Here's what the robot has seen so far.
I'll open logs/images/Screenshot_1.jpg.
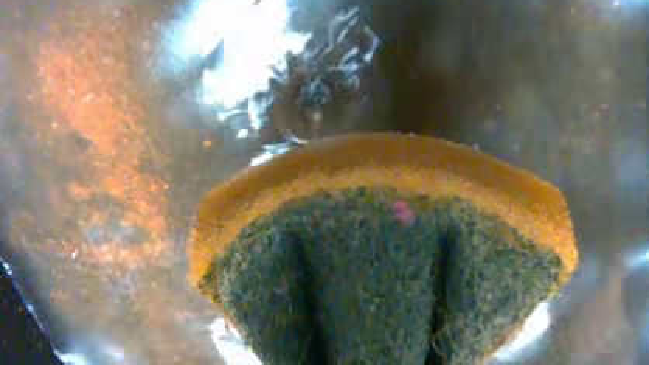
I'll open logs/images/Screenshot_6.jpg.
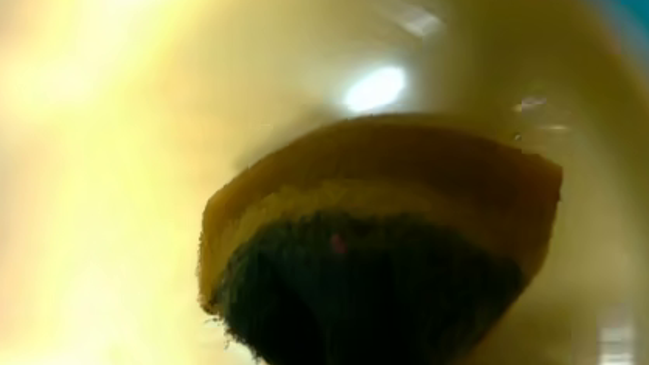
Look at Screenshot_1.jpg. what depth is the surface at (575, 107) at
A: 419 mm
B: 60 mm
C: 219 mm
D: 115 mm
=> D
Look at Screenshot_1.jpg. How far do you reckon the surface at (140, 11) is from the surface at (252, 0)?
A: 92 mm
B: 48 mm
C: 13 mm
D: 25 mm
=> D
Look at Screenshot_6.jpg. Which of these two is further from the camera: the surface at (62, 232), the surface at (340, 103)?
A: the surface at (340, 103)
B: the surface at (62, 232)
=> B
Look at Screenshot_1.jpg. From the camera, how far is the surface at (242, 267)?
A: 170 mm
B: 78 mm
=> B
